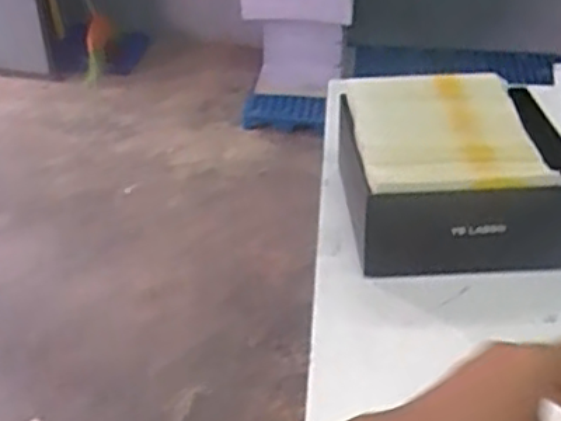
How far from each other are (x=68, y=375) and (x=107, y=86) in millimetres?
1170

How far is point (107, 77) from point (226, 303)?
3.616 feet

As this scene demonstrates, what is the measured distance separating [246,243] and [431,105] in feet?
3.872

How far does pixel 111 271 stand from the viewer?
2.021 m

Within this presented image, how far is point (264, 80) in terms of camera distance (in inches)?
99.73

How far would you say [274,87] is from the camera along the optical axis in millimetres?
2579

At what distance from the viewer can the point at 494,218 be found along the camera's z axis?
2.699 ft

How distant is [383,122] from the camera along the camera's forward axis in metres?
0.880

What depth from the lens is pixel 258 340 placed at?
1.782 metres

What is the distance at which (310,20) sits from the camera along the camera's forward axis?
2.360m

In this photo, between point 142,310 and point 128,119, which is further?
point 128,119

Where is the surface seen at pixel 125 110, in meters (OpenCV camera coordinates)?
(-0.476, -0.308, 2.542)

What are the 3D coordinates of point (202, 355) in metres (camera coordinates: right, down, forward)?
(-0.167, 0.312, 1.764)

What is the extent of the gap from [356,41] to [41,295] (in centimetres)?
125.4

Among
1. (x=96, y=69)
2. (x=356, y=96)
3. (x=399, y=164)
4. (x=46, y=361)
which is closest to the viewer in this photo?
(x=399, y=164)

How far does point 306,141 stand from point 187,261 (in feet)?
1.788

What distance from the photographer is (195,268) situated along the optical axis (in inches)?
79.17

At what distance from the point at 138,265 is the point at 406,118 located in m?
1.269

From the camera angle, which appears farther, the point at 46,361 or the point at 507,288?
the point at 46,361

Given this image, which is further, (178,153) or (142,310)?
(178,153)

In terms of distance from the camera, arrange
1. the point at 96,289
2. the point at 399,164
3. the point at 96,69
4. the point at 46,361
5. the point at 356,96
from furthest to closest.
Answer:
the point at 96,69
the point at 96,289
the point at 46,361
the point at 356,96
the point at 399,164

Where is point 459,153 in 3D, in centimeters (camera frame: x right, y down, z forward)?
(18.2, -5.8, 83.8)

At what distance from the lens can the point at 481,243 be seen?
838 mm
